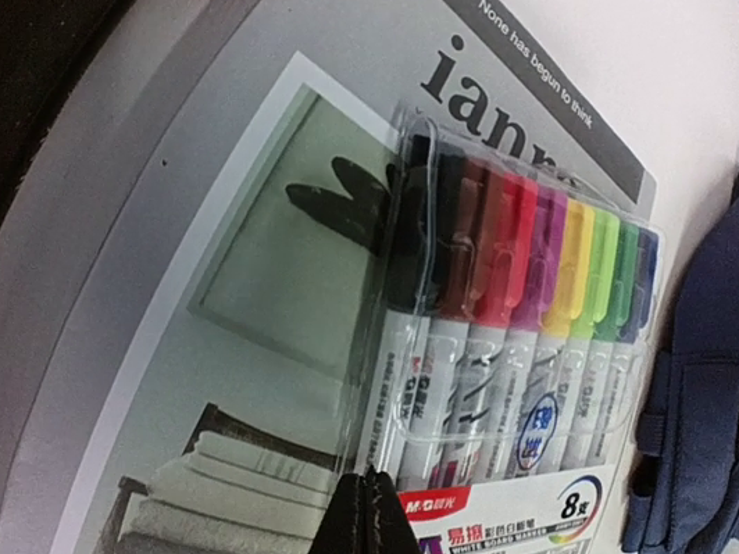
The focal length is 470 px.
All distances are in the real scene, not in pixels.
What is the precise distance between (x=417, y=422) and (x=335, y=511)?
1.22 inches

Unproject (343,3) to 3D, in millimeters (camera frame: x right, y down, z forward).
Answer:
(-6, -61, 94)

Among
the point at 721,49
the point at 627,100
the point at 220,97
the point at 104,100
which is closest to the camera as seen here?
the point at 220,97

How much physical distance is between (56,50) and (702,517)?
383 millimetres

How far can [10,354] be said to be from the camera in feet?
0.335

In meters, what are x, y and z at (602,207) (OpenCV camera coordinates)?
(0.067, -0.019, 0.123)

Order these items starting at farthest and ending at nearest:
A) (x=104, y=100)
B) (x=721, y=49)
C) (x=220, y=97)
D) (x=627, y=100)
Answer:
1. (x=721, y=49)
2. (x=627, y=100)
3. (x=104, y=100)
4. (x=220, y=97)

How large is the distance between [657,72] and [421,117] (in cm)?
23.9

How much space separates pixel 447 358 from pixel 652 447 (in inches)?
9.32

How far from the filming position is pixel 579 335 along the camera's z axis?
12.2 cm

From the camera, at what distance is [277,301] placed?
9.4 centimetres

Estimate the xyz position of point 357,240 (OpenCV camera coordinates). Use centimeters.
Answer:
(-0.3, -0.8, 10.1)

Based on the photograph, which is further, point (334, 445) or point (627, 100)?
point (627, 100)

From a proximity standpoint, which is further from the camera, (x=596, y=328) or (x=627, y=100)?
(x=627, y=100)

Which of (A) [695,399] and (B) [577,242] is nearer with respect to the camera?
(B) [577,242]

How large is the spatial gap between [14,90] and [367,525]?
104 mm

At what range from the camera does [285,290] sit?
0.312ft

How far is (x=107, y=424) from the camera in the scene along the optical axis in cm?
8.0

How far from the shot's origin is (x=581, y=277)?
0.120 metres

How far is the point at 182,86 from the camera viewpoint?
11.8 centimetres

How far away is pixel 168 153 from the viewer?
81 millimetres

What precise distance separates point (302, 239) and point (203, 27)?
0.076 meters

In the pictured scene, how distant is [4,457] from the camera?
102 millimetres
